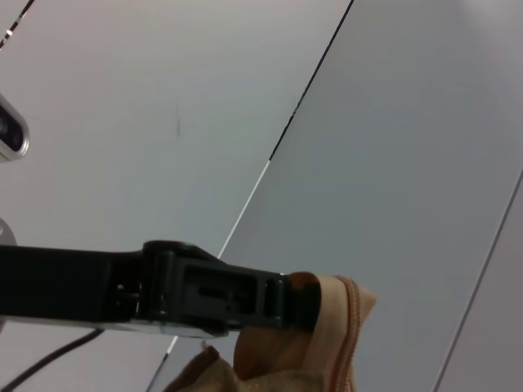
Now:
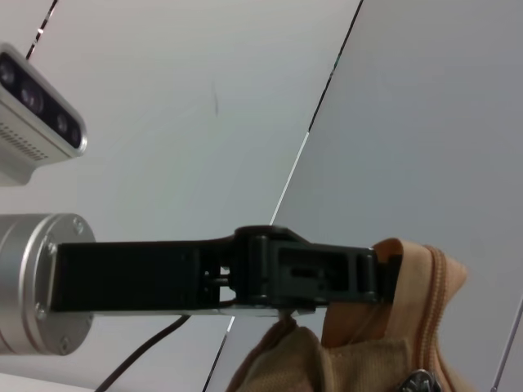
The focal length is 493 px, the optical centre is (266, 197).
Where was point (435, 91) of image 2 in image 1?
[388, 139]
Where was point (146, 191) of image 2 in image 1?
[96, 204]
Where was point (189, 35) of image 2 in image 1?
[159, 57]
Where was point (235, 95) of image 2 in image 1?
[198, 120]
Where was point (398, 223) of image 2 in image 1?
[341, 261]
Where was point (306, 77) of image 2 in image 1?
[270, 112]
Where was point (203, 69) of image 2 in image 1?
[168, 90]
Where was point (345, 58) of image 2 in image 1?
[309, 98]
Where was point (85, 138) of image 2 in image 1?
[27, 142]
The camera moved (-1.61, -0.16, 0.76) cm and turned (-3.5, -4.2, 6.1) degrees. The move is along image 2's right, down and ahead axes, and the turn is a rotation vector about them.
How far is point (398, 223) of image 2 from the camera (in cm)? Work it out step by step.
Same point in image 1: (341, 261)
Lens distortion: small
Without the rotation = (341, 261) rotated by (3.5, 4.2, -6.1) degrees = (383, 221)
Parallax in x = 383 - 398 = -15 px
Pixels from centre = 383 - 266 = 117 px
Depth = (focal length * move right - pixels from centre * move ahead) / parallax = (493 * (-1.61) - 117 * 0.76) / (-15) = (-793.73 - 88.92) / (-15) = -882.65 / (-15) = 58.8 cm
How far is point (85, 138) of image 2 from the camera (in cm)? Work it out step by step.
Same point in image 1: (27, 142)
Lens distortion: small
Without the rotation = (27, 142) rotated by (3.5, 4.2, -6.1) degrees = (63, 137)
Parallax in x = 63 - 85 = -22 px
Pixels from centre = 63 - 266 = -203 px
Depth = (focal length * move right - pixels from centre * move ahead) / parallax = (493 * (-1.61) - (-203) * 0.76) / (-22) = (-793.73 - (-154.28)) / (-22) = -639.45 / (-22) = 29.1 cm
